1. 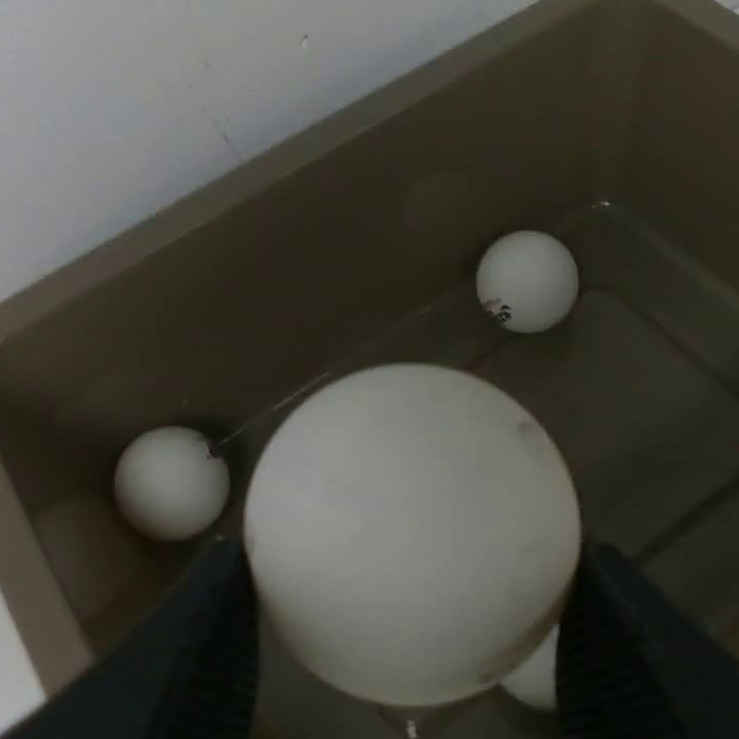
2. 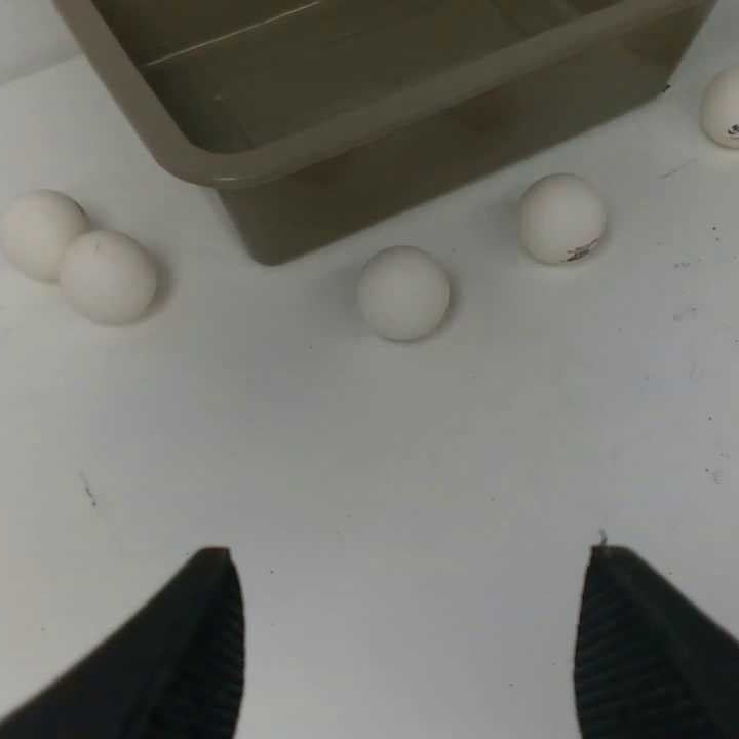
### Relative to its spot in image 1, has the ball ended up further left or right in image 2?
left

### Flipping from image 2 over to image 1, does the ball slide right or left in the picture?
right

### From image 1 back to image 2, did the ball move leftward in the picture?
yes

